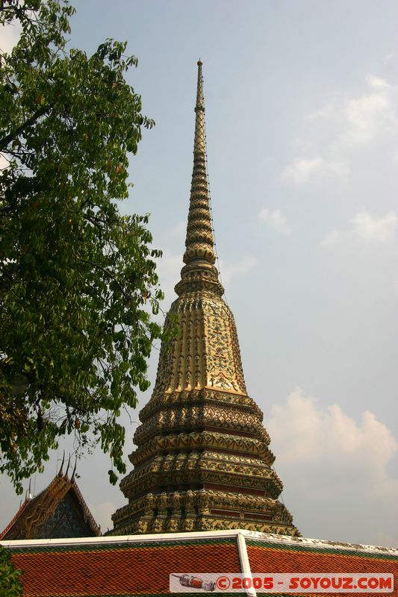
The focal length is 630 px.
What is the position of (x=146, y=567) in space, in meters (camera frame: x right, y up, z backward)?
(-0.92, -4.76, -11.20)

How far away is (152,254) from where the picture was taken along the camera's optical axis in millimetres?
10289

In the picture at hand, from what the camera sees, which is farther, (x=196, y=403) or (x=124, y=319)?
(x=196, y=403)

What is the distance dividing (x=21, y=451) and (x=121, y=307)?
2.64 meters

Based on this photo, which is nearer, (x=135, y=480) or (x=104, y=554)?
(x=104, y=554)

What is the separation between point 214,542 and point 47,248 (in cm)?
611

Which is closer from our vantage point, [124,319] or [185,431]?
[124,319]

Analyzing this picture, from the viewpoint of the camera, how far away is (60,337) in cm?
860

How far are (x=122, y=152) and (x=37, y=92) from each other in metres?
1.46

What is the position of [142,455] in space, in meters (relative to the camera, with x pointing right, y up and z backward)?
(-1.71, -4.75, -19.14)

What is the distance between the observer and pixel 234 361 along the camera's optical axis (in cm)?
2102

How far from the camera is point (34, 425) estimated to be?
9.80 metres

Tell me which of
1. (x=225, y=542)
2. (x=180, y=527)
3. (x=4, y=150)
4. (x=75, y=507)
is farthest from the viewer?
(x=75, y=507)

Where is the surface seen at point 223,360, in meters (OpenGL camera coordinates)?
(0.80, -2.00, -20.55)

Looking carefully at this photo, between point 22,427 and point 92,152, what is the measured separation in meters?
4.07

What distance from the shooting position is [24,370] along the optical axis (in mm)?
8406

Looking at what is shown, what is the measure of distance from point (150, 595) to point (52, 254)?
5.96 metres

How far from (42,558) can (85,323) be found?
5.74 metres

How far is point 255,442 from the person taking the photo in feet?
60.8

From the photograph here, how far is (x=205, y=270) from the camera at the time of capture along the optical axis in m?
23.5

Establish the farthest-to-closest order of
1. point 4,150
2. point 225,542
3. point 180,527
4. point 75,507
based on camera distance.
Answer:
point 75,507 > point 180,527 > point 225,542 > point 4,150

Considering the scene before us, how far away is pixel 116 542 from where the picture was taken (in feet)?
39.0

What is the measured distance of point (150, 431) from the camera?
1909 cm
